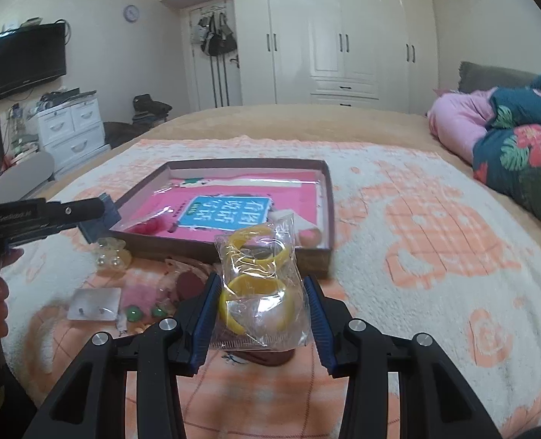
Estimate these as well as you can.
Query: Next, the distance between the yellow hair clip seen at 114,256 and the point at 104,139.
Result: They're about 167.7 cm apart.
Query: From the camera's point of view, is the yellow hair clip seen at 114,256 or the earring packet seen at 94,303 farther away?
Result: My answer is the yellow hair clip.
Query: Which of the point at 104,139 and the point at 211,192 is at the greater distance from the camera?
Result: The point at 104,139 is more distant.
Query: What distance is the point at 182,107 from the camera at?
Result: Looks like 293.9 cm.
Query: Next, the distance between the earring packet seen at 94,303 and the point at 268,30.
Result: Roughly 287.1 cm in a straight line.
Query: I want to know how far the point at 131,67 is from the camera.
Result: Close to 179.1 cm.
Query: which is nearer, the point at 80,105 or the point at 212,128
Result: The point at 212,128 is nearer.
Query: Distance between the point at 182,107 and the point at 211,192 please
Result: Around 322.2 cm.
